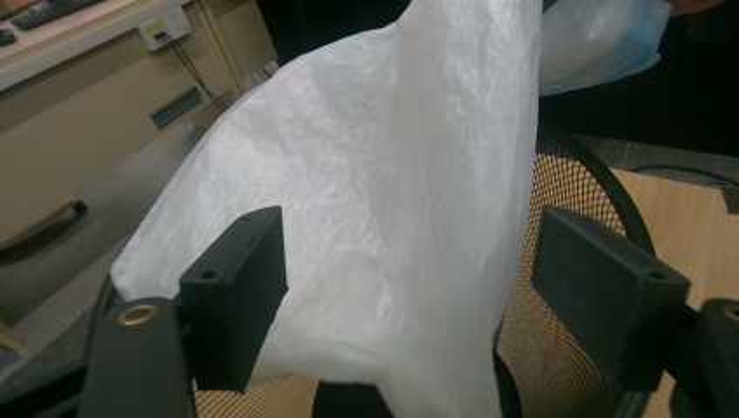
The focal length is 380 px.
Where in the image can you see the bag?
[384, 216]

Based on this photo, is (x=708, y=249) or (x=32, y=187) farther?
(x=32, y=187)

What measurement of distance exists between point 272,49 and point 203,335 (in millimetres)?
1814

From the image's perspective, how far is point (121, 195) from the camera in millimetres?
1717

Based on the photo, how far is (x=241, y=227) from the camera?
0.092m

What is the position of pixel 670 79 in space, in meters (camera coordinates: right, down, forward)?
(0.920, -0.400, 1.154)

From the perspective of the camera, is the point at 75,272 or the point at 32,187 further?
the point at 75,272

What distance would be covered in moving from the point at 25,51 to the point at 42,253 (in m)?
0.880

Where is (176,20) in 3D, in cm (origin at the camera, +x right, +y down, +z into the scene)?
(-66.6, -65.1, 129.0)

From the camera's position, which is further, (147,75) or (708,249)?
(147,75)

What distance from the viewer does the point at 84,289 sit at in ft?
4.425

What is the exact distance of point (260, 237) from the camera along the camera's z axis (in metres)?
0.088

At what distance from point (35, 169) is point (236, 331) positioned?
144.8cm

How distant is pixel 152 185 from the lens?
172.7 cm

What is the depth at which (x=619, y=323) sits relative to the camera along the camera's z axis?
7.1 cm

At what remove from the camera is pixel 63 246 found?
1534 millimetres

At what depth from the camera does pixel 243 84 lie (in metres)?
1.614

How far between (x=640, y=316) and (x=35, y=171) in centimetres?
150.5
